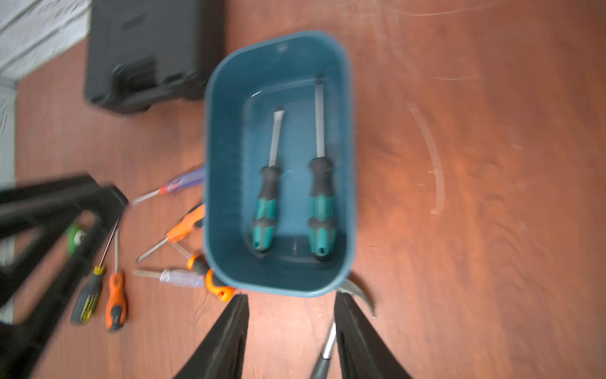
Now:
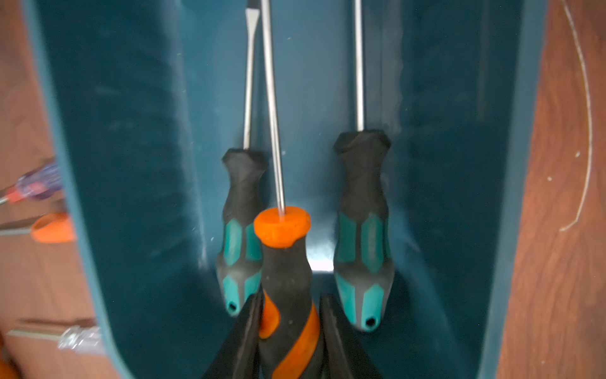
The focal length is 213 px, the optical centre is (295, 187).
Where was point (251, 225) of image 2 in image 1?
[270, 201]
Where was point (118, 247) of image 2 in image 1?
[214, 202]
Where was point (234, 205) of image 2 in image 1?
[264, 191]
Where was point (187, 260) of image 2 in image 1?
[237, 225]
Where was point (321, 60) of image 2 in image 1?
[307, 130]
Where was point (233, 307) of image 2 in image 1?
[257, 244]
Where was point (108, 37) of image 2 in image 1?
[224, 123]
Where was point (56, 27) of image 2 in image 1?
[212, 122]
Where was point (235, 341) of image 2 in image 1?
on the gripper
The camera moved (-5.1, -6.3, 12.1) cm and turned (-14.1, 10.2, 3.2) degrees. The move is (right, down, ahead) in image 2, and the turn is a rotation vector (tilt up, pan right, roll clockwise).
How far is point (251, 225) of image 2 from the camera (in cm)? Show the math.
Match in image 1: (270, 201)
Lens distortion: small
Corrected for the turn = (270, 201) rotated by (14.1, -10.2, -3.2) degrees = (229, 150)
Parallax in y = 150 - 225 = -75 px
Pixels from centre = 150 - 187 = -37 px
Depth = (focal length × move down - pixels from centre × move ahead) / parallax = (213 × (-6.3) - (-37) × 12.1) / (-75) = (-1341.9 - (-447.7)) / (-75) = -894.2 / (-75) = 11.9 cm
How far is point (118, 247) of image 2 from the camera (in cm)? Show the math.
Match in image 1: (214, 202)
Lens distortion: small
Corrected for the turn = (214, 202) rotated by (14.1, -10.2, -3.2) degrees = (165, 154)
Parallax in y = 154 - 247 = -93 px
Pixels from centre = 154 - 187 = -33 px
Depth = (focal length × move down - pixels from centre × move ahead) / parallax = (213 × (-6.3) - (-33) × 12.1) / (-93) = (-1341.9 - (-399.3)) / (-93) = -942.6 / (-93) = 10.1 cm
